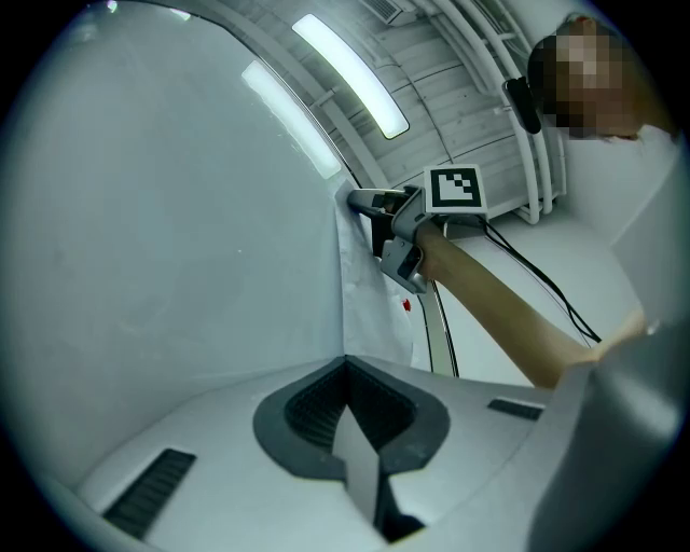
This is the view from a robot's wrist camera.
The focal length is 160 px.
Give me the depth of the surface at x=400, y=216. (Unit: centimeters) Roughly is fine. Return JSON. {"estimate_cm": 17}
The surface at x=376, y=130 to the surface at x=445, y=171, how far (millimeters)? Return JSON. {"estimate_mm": 1511}
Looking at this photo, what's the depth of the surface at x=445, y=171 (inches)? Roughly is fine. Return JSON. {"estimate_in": 6}
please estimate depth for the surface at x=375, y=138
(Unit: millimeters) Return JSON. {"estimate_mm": 1167}
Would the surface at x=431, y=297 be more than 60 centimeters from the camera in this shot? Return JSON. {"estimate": true}
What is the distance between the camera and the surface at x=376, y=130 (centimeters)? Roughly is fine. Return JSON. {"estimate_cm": 112}
